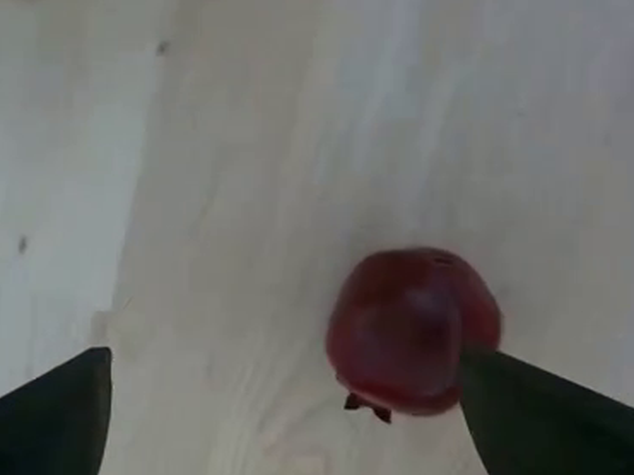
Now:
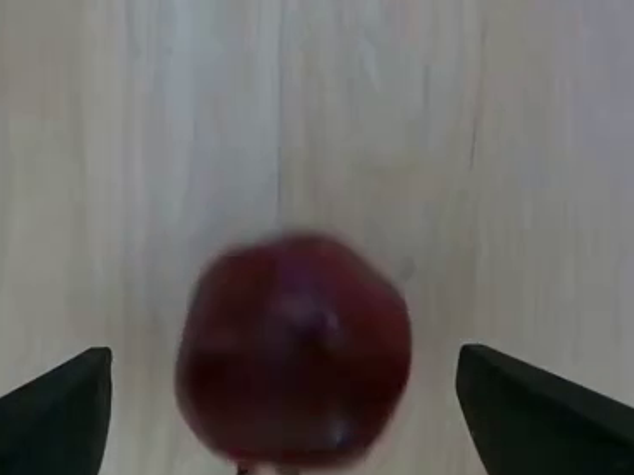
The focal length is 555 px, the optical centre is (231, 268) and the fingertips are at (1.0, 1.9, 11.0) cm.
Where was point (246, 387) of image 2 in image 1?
[383, 341]
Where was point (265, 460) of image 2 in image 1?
[372, 396]
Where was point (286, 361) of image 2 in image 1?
[415, 331]
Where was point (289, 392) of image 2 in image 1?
[412, 350]
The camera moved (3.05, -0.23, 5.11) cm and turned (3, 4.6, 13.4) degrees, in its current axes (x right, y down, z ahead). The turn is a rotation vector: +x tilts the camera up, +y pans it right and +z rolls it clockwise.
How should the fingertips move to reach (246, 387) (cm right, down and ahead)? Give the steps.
Same point in image 1: (383, 341)
Lens distortion: small
Without the rotation = (383, 341) rotated by (-3, -4.6, -13.4) degrees = (353, 337)
Disparity in x = 353 - 246 = 107 px
Pixels from centre = 353 - 231 = 122 px
Depth = (focal length * move right - pixels from centre * move ahead) / disparity = (555 * 3.05 - 122 * 5.11) / 107 = (1692.75 - 623.42) / 107 = 1069.33 / 107 = 10.0 cm
Right of the camera = (x - centre x) * depth / focal length = (246 - 231) * 10.0 / 555 = 0.3 cm
Down from the camera = (y - centre y) * depth / focal length = (387 - 268) * 10.0 / 555 = 2.1 cm
From the fingertips = (right, down, depth) - fingertips = (0.3, 2.1, 10.0) - (1.0, 1.9, 11.0) = (-0.7, 0.2, -1.0) cm
Between the fingers? yes
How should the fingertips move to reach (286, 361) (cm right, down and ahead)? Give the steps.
Same point in image 1: (415, 331)
Lens distortion: small
Without the rotation = (415, 331) rotated by (-3, -4.6, -13.4) degrees = (381, 320)
Disparity in x = 381 - 286 = 95 px
Pixels from centre = 381 - 231 = 150 px
Depth = (focal length * move right - pixels from centre * move ahead) / disparity = (555 * 3.05 - 150 * 5.11) / 95 = (1692.75 - 766.5) / 95 = 926.25 / 95 = 9.8 cm
Right of the camera = (x - centre x) * depth / focal length = (286 - 231) * 9.8 / 555 = 1.0 cm
Down from the camera = (y - centre y) * depth / focal length = (361 - 268) * 9.8 / 555 = 1.6 cm
From the fingertips = (right, down, depth) - fingertips = (1.0, 1.6, 9.8) - (1.0, 1.9, 11.0) = (0.0, -0.3, -1.2) cm
Between the fingers? yes
